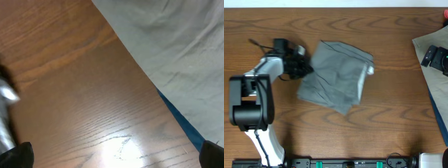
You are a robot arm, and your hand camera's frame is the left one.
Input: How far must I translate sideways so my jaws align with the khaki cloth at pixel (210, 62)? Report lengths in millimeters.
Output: 167 mm right
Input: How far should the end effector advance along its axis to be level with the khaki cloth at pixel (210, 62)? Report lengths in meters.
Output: 0.221 m
